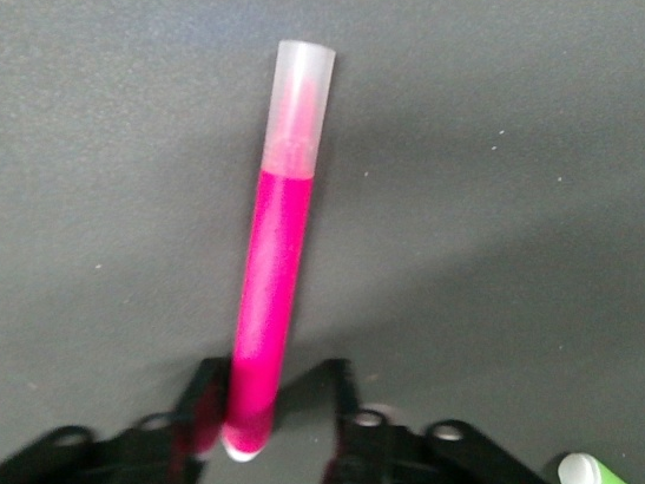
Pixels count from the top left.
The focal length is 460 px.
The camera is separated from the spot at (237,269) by 146 mm.
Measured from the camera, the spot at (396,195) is 143 mm away.
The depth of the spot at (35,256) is 141 mm.
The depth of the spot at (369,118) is 135 mm.
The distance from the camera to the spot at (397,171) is 141 mm.
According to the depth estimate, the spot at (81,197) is 136 mm from the camera.
